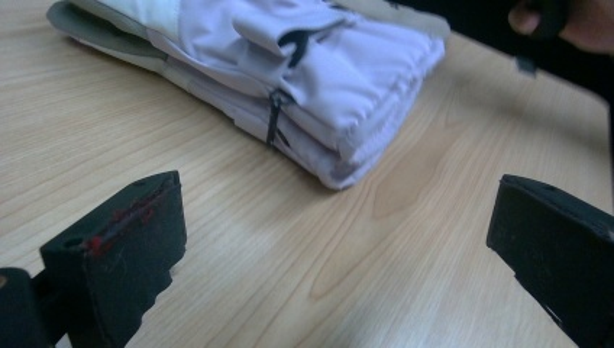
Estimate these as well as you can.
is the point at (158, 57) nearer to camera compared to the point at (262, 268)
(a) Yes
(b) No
(b) No
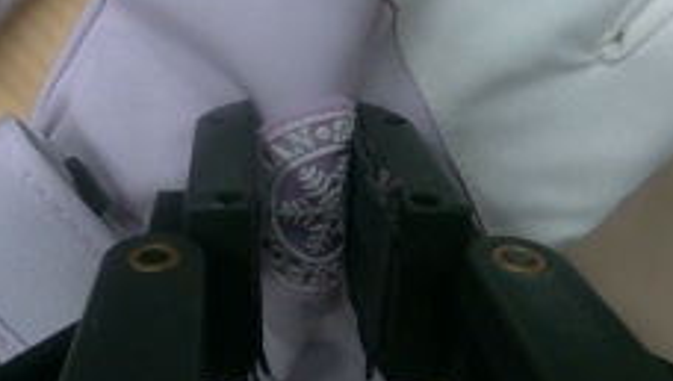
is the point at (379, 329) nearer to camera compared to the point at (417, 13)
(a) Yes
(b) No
(a) Yes
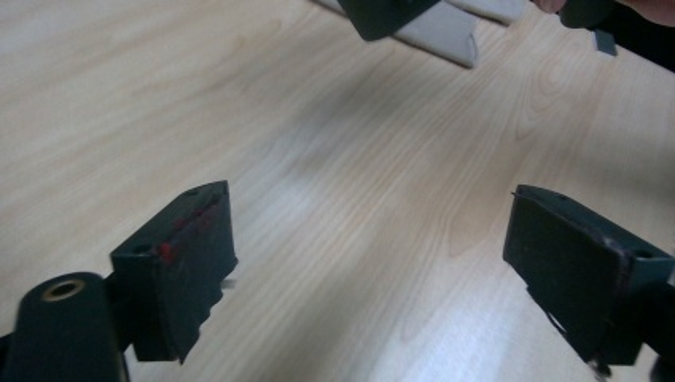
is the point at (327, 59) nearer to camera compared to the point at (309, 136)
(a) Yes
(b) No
(b) No
